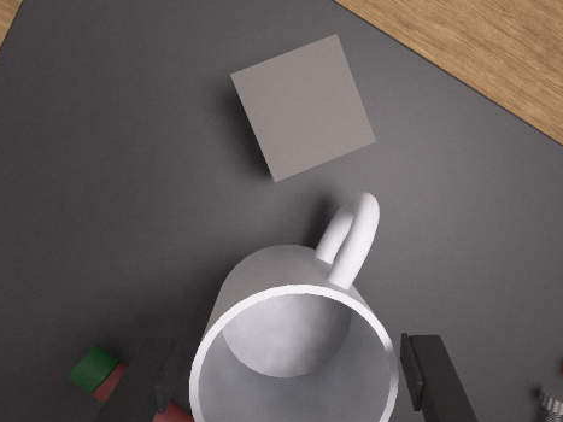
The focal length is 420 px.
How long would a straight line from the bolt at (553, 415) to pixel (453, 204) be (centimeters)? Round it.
Between the bolt at (553, 415) and pixel (453, 204), the distance is 13 centimeters.
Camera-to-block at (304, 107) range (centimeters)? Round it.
The image puts the block at (304, 107) at a depth of 17 centimeters.
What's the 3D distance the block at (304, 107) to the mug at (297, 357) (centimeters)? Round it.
The estimated distance from the mug at (297, 357) to the block at (304, 107) is 13 centimeters.
